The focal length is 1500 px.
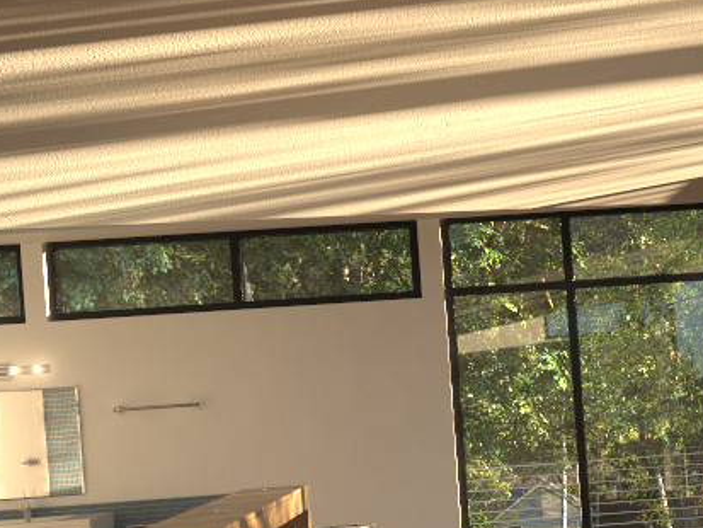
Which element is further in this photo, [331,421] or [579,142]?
[331,421]

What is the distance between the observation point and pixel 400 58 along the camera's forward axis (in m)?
3.64

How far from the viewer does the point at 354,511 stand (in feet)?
31.4

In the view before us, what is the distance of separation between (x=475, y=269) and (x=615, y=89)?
16.9ft

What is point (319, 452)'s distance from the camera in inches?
378

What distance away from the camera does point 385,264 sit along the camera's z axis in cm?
976

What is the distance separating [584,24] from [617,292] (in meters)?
6.13

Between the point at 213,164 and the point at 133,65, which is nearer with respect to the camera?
the point at 133,65

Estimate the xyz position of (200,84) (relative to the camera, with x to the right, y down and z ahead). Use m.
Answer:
(-0.33, -0.40, 3.51)

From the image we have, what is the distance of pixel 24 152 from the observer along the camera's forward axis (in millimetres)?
3858

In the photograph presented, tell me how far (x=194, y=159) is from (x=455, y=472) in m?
5.50

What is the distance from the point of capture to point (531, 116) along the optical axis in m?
4.78

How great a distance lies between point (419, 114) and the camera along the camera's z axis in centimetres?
438

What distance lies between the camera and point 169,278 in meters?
9.87

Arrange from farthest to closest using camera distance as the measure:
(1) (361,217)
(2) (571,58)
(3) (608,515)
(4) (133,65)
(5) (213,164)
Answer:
(3) (608,515)
(1) (361,217)
(5) (213,164)
(2) (571,58)
(4) (133,65)

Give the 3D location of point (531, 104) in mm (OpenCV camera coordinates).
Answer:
(545, -482, 4575)

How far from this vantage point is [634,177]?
6987mm

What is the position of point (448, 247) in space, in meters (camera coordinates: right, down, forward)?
(0.62, -0.11, 9.75)

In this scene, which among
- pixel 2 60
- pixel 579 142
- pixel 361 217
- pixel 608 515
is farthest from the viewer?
pixel 608 515

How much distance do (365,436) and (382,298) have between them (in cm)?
89

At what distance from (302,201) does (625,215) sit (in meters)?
4.51

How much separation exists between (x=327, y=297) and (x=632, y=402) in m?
2.06
